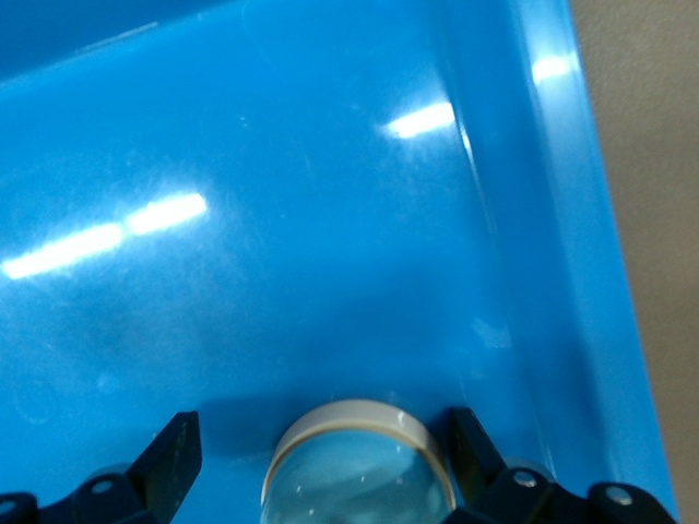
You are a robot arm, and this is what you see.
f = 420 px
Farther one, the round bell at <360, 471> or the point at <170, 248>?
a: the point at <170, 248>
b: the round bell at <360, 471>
a
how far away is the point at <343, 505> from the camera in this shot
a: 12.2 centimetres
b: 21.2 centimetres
a
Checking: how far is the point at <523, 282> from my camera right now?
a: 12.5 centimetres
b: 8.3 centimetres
a
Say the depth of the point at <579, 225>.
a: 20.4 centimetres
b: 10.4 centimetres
b
